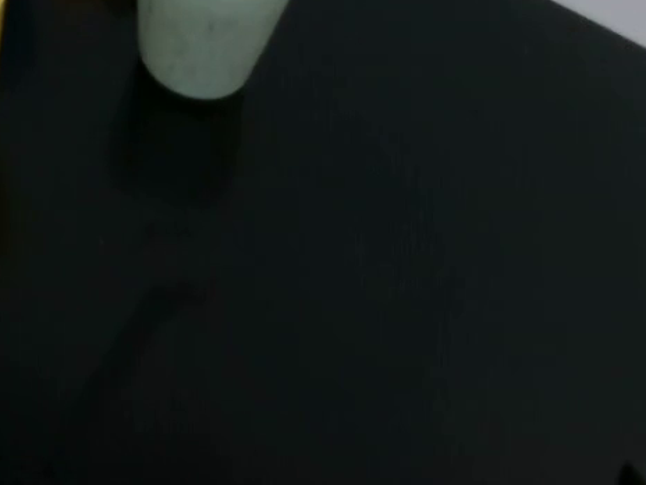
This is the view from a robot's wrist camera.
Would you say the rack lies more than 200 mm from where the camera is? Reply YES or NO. can't see any rack
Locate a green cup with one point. [217, 11]
